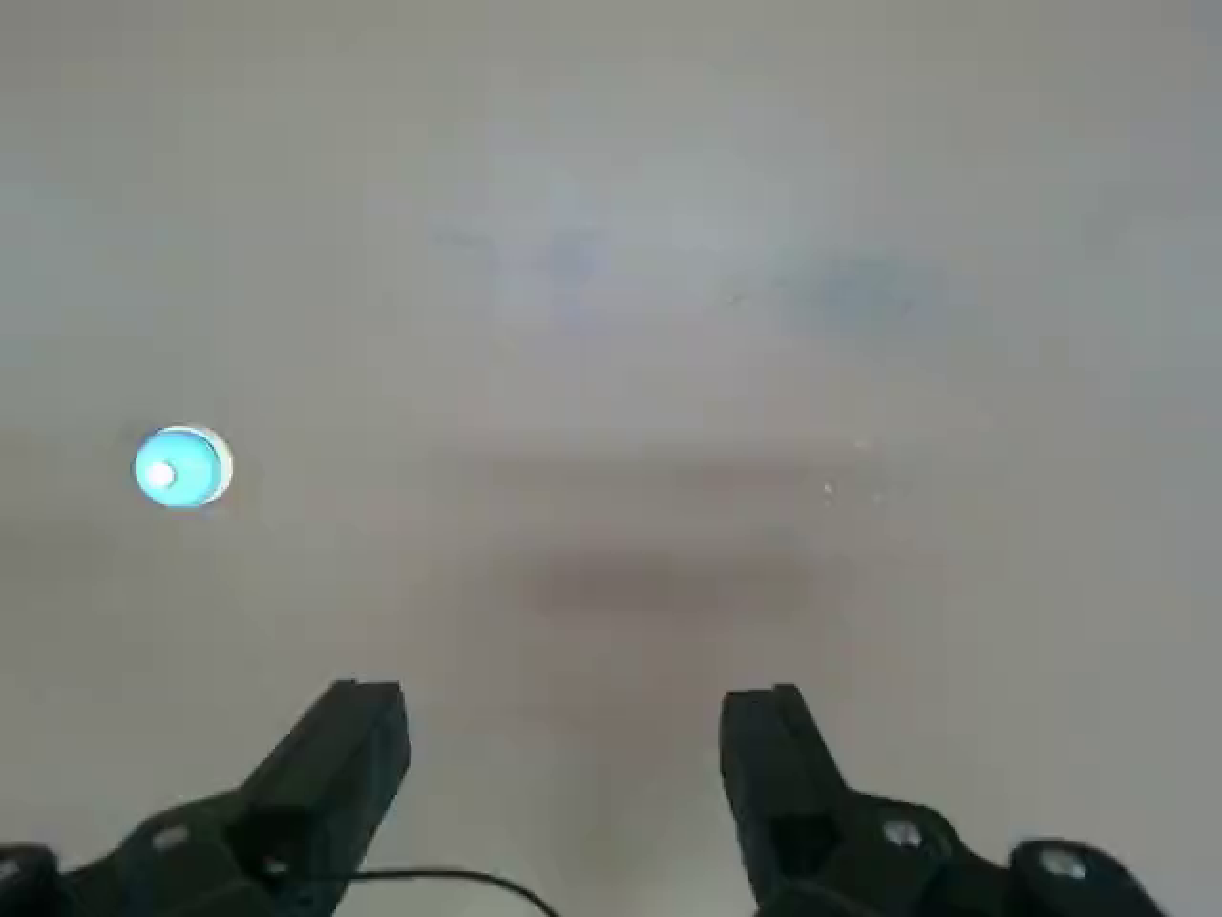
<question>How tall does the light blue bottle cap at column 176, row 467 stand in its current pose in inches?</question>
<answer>1.5</answer>
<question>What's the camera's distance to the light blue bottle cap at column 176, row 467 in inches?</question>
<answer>21.3</answer>
